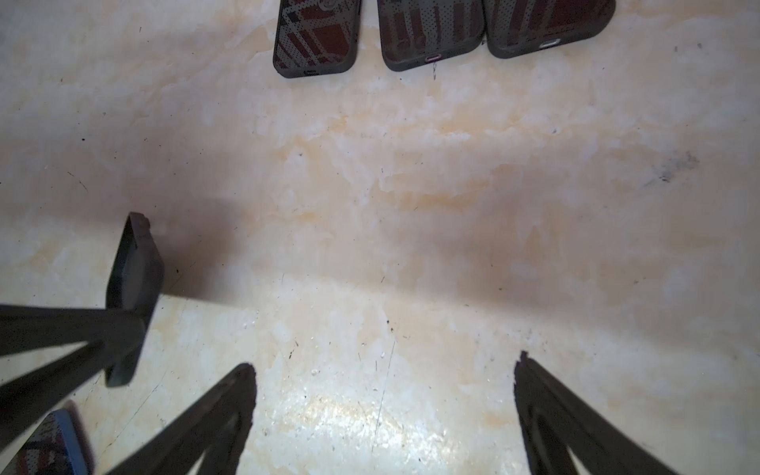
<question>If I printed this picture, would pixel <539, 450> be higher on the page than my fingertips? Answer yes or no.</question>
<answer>No.</answer>
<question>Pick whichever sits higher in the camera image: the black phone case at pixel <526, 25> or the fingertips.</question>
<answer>In the camera image, the black phone case at pixel <526, 25> appears higher than the fingertips.</answer>
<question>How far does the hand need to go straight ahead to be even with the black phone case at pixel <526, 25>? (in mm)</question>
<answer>It's 150 mm.</answer>
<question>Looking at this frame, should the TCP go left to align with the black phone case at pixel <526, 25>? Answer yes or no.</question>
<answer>no</answer>
